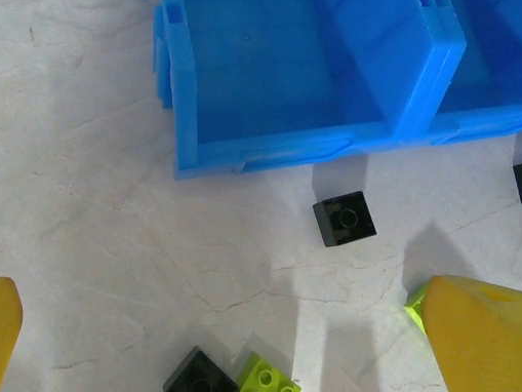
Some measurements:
Prompt: If a printer prints this photo starting from its bottom edge, which of the green lego at x=258, y=377 or the small black cube at x=343, y=217 gets printed first?
Response: The green lego

Prompt: Suppose a sheet of paper hides the photo's right half. Would most of the small black cube at x=343, y=217 be hidden?
Response: Yes

Prompt: Knock the small black cube at x=343, y=217 into the green lego at x=258, y=377: which way does the green lego at x=258, y=377 go on camera, left or right?
Response: Left

